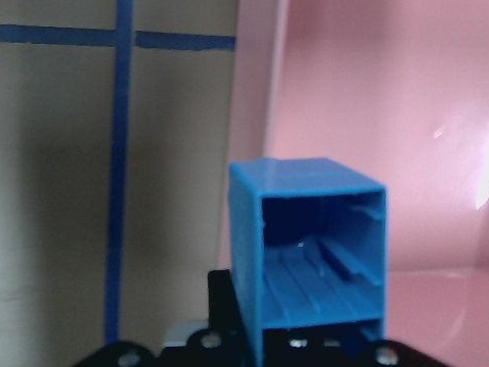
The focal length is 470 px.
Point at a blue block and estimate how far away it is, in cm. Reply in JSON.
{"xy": [308, 217], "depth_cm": 16.1}
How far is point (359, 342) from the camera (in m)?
0.123
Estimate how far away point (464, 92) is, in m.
0.341
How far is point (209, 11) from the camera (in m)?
0.299
